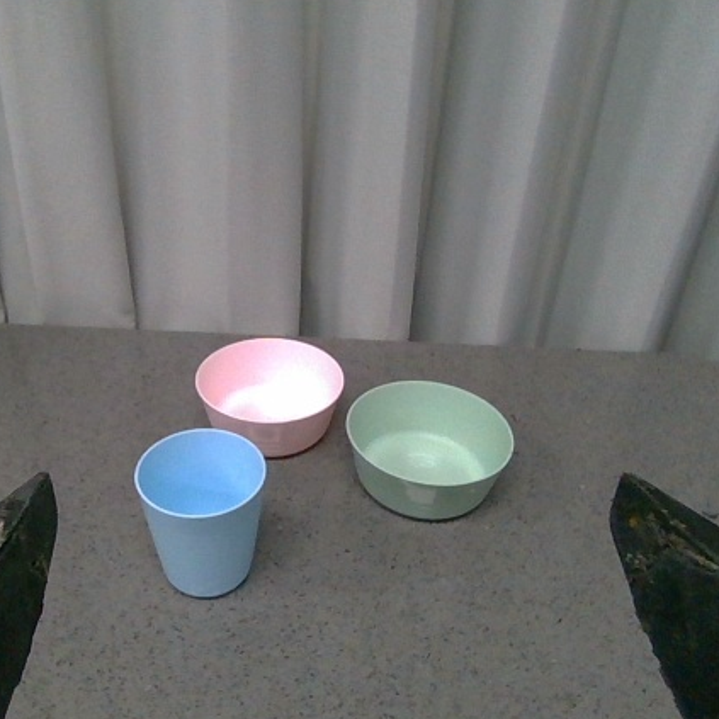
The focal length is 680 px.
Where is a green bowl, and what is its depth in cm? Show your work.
Pixel: (430, 442)
Edges: (354, 450), (512, 450)
Span in the image = 512 - 354 = 158 px
Physical span: about 11.5 cm
Depth = focal length * physical span / span in the image = 680 * 11.5 / 158 = 49.5 cm
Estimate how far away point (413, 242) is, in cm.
64.8
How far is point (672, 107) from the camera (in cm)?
57.8
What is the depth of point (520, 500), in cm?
49.6
